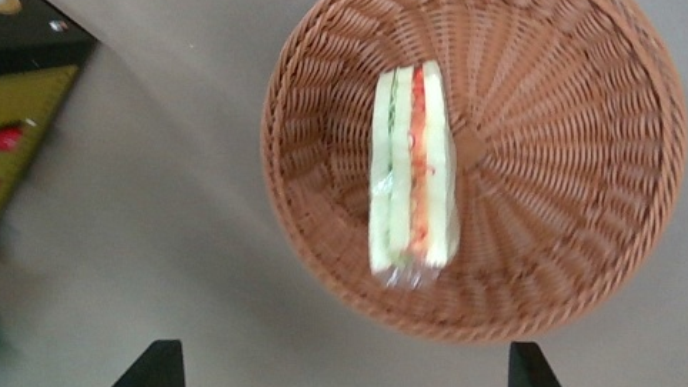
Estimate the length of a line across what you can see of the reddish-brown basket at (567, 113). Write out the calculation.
Real size ≈ 28.9 cm
Opposite edges: (263, 139), (685, 139)
Apparent size = 685 - 263 = 422 px
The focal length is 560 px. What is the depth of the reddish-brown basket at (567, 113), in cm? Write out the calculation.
Distance from the camera = focal length * real size / apparent size = 560 * 28.9 / 422 = 38.4 cm
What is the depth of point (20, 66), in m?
0.373
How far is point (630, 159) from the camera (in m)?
0.398
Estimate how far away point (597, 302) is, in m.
0.400
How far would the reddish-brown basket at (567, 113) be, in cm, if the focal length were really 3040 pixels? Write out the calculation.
Distance from the camera = focal length * real size / apparent size = 3040 * 28.9 / 422 = 208.2 cm
